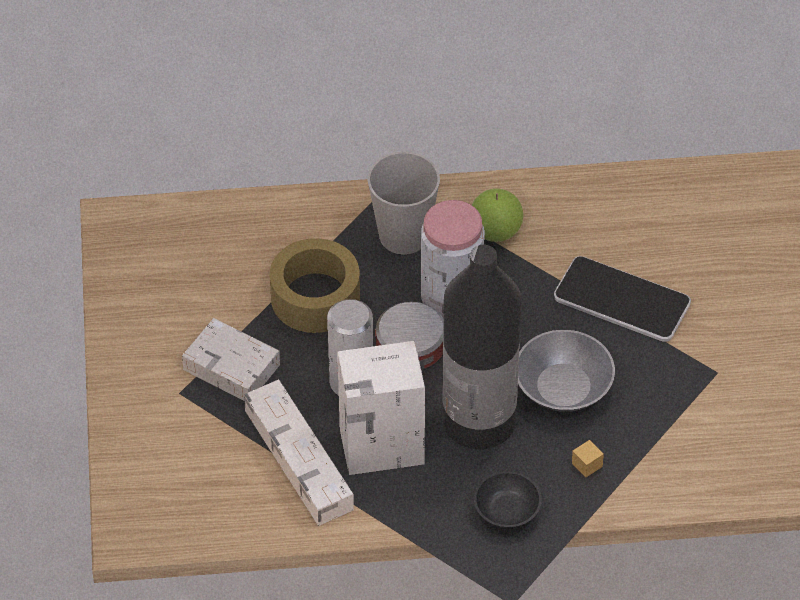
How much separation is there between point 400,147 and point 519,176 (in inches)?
34.67

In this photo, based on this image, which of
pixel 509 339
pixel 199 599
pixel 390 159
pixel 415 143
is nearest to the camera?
pixel 509 339

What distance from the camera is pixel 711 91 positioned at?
4.998 meters

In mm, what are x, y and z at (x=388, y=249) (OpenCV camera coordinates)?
(-14, -63, 3990)

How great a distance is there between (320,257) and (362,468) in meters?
0.307

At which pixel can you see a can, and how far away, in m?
(413, 328), 3.870 m

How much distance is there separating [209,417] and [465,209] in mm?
394

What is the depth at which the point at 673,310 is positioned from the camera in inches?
154.32

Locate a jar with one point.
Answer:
(447, 247)

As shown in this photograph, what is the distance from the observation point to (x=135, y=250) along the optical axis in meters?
3.993

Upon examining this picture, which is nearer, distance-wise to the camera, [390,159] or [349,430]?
[349,430]

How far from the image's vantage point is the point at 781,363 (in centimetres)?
388.0

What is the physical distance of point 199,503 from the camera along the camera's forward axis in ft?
12.325

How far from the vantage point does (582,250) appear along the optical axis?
399.0cm

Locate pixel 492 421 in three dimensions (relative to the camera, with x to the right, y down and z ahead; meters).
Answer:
(0.108, 0.142, 3.762)

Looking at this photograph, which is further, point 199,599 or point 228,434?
point 199,599

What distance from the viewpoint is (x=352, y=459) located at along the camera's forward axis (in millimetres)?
3756

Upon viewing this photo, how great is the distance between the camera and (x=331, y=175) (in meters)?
4.895

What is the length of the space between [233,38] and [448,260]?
1336 mm
